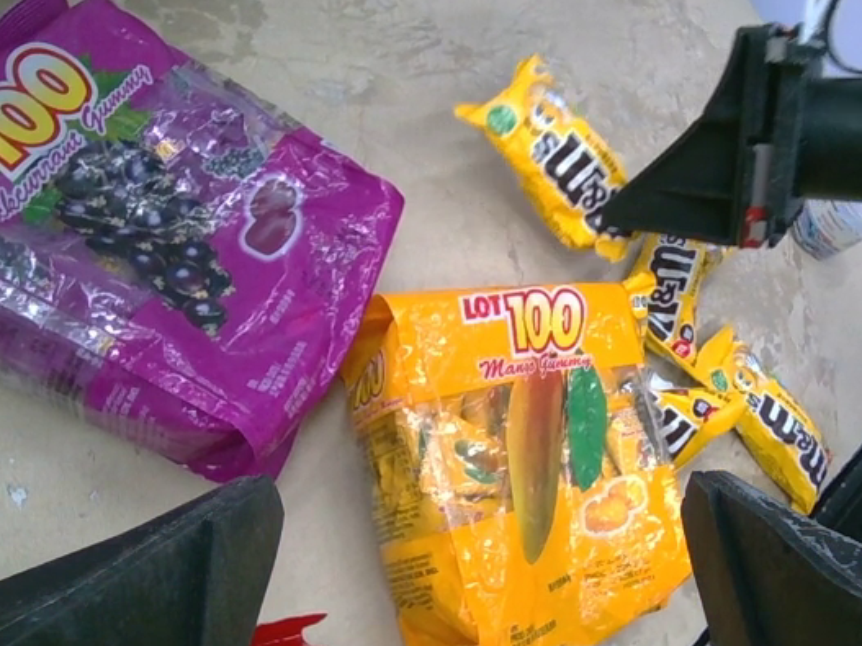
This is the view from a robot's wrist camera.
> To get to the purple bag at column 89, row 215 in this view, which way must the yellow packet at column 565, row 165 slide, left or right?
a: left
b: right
a
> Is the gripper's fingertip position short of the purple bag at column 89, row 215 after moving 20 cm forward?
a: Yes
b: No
b
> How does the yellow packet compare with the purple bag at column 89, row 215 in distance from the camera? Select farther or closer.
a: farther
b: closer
a
